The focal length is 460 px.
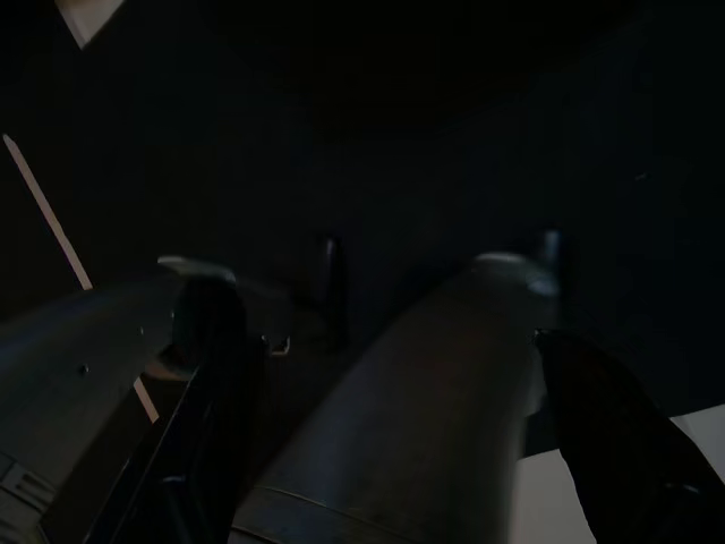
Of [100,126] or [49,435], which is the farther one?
[100,126]

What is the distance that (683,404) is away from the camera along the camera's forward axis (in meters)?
0.55

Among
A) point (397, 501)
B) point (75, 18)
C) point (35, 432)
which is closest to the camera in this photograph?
point (397, 501)

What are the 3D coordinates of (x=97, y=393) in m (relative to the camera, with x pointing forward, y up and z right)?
(0.236, -0.067, -0.137)

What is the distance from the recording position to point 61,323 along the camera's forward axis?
225 millimetres

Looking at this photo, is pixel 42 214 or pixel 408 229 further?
pixel 42 214

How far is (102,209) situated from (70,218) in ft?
0.27

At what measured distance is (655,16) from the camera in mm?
497

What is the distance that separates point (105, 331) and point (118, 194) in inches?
28.28

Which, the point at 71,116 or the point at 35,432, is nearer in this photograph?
the point at 35,432

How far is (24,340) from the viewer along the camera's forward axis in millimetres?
216

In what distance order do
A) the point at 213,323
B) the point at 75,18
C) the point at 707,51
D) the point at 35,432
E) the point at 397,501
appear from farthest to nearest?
the point at 75,18
the point at 707,51
the point at 213,323
the point at 35,432
the point at 397,501

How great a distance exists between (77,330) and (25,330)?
0.069 ft

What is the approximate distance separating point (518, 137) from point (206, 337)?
1.452ft

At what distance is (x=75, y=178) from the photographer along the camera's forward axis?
887 millimetres

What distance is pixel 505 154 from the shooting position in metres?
0.58

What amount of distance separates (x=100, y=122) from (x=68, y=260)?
0.28 meters

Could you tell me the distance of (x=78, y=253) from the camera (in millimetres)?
901

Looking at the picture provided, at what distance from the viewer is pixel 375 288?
0.68 m

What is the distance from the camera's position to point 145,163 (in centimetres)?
84.4

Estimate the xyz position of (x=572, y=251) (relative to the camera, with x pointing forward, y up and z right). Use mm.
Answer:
(570, 17, 262)

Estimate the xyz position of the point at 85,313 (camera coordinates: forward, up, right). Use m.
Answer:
(0.238, -0.025, -0.144)
